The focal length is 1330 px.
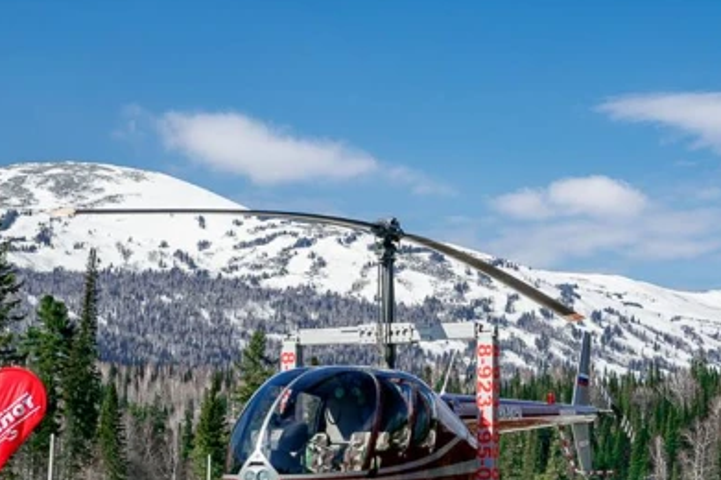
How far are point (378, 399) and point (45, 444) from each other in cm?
5339

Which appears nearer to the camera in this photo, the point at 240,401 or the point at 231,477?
the point at 231,477

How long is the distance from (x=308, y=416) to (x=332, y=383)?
556 millimetres

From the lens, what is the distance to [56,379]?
2737 inches

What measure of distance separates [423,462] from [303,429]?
1.99m

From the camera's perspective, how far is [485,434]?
64.3 feet

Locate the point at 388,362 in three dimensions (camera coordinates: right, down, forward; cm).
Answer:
(43, 188, 2047)

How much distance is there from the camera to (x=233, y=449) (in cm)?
1725

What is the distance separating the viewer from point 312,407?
17.3 metres

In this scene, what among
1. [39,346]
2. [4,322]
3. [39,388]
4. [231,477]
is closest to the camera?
[231,477]

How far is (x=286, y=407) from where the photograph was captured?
17.1m

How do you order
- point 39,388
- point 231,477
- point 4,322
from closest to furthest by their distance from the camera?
point 231,477 < point 39,388 < point 4,322

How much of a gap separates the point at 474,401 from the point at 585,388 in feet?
26.2

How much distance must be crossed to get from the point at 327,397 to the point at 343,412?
1.09ft

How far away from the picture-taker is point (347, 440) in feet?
56.9

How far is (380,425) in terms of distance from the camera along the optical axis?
17492mm

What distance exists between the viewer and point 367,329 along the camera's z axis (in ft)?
68.0

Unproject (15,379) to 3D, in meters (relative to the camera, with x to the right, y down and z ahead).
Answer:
(-5.24, 2.12, 20.36)

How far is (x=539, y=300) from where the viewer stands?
19.5 metres

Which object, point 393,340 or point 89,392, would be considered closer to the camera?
point 393,340

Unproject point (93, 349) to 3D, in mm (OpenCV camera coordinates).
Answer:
(-15160, 6220, 75867)

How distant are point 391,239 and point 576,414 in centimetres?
784

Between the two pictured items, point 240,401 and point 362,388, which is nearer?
point 362,388
